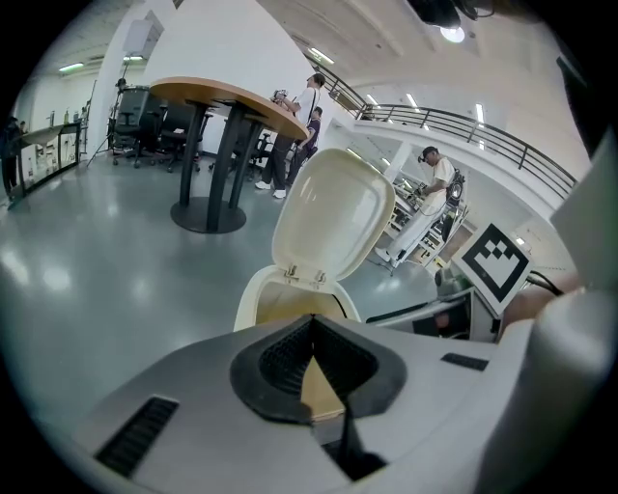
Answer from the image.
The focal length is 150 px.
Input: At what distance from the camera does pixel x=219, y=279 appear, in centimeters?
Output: roughly 61.2 cm
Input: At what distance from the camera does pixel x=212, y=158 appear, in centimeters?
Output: roughly 216.5 cm
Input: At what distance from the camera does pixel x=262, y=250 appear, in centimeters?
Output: roughly 90.7 cm
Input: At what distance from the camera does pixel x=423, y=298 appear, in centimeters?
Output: roughly 142.7 cm
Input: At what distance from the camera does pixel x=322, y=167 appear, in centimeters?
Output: roughly 19.3 cm
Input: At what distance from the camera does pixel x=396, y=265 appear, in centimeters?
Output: roughly 168.0 cm
